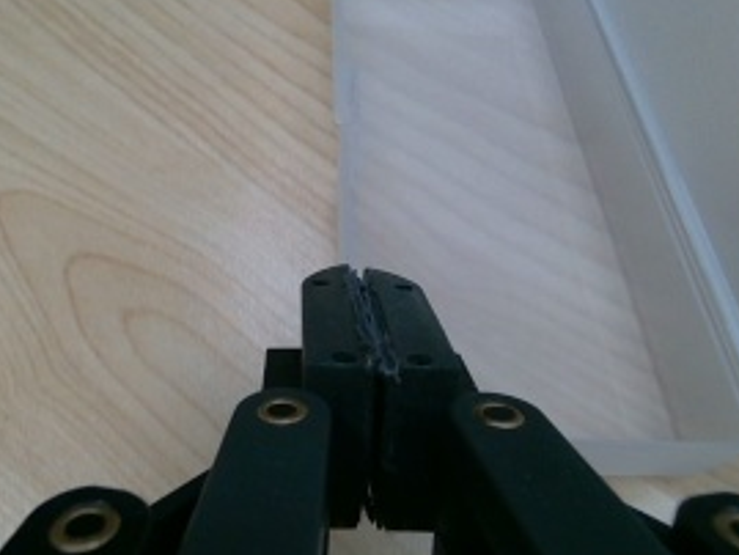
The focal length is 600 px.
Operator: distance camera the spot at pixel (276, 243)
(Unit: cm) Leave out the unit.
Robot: 14
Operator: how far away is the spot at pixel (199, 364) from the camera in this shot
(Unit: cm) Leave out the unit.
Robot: 12
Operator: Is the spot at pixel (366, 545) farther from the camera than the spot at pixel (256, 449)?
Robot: yep
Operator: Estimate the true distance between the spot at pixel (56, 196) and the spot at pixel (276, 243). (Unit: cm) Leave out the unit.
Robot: 6
